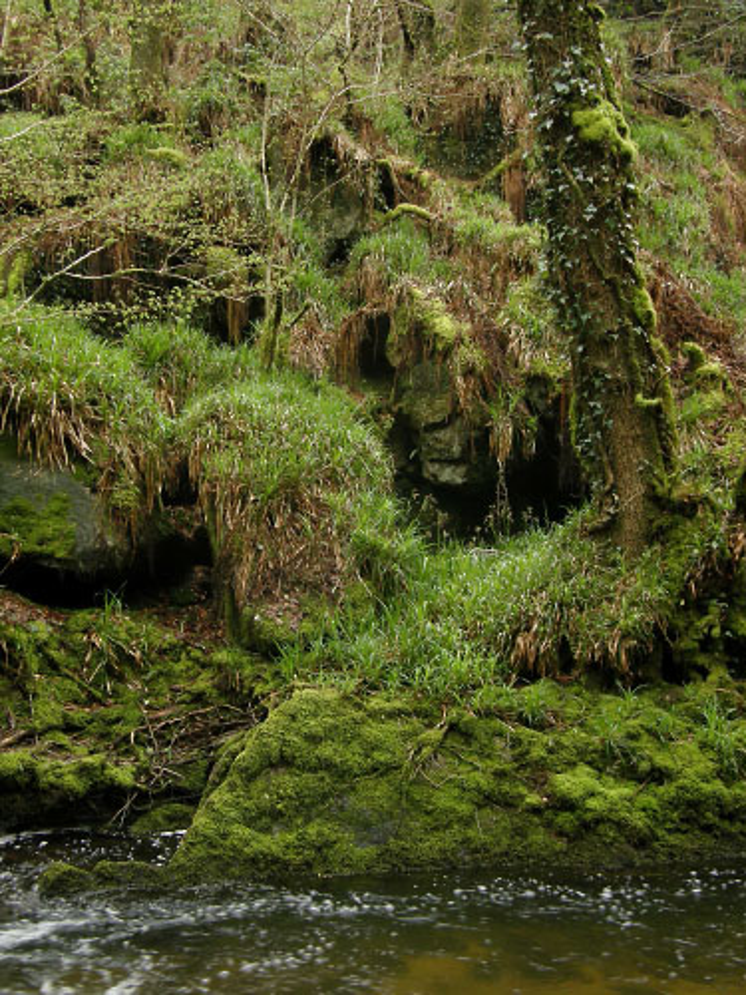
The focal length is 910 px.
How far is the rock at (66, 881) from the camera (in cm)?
406.2
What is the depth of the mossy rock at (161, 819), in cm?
504.7
